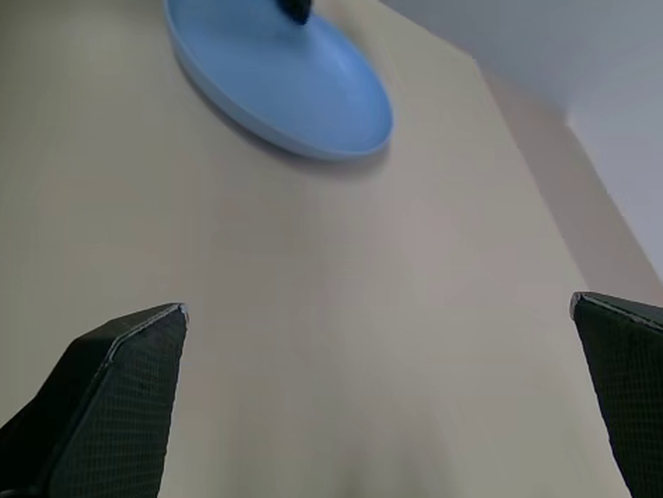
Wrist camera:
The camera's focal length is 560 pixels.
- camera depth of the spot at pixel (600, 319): 90 millimeters.
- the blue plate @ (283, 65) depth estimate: 445 millimeters.
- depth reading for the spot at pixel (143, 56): 358 millimeters.
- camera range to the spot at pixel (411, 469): 283 millimeters.
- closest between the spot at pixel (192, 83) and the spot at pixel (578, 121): The spot at pixel (192, 83).
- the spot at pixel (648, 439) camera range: 77 millimeters.
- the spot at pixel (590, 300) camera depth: 95 millimeters.
